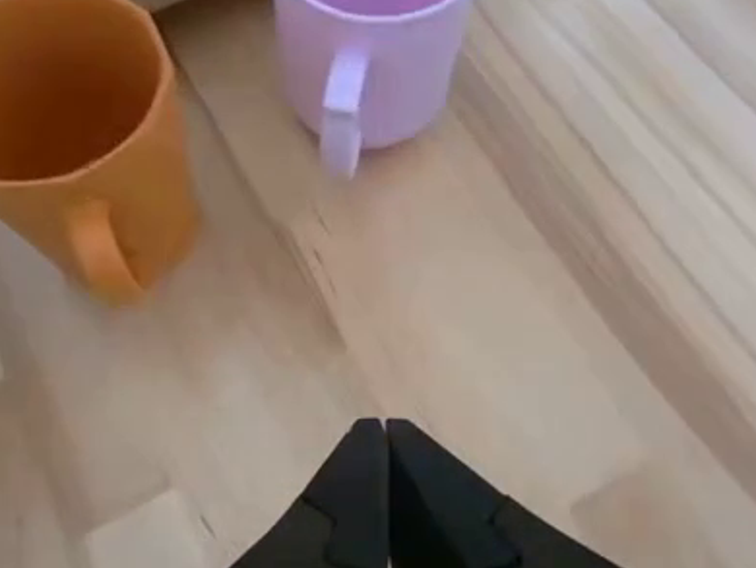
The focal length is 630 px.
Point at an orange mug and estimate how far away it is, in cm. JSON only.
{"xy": [41, 90], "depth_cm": 24.9}
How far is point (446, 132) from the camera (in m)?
0.326
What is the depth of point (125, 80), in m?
0.250
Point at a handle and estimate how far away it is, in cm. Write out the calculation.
Location: (347, 70)
Endpoints: (338, 174), (348, 49)
Size in pixels = sqrt((348 - 338)**2 + (174 - 49)**2) = 125 px
Real size ~ 4.9 cm
Depth = focal length * real size / size in pixels = 630 * 4.9 / 125 = 24.7 cm
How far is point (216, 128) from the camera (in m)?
0.325
